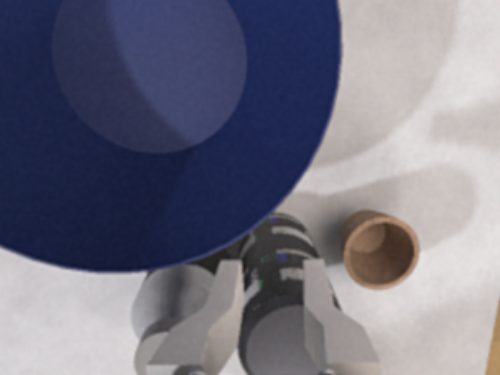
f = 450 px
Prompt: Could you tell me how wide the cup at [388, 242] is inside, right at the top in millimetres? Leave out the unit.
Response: 45

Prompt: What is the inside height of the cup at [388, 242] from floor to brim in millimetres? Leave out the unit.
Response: 41

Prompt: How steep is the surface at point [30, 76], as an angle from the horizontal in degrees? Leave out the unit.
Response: 66

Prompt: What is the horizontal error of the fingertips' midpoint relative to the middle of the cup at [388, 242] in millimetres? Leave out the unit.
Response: 87

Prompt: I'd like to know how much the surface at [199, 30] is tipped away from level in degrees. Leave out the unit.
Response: 0

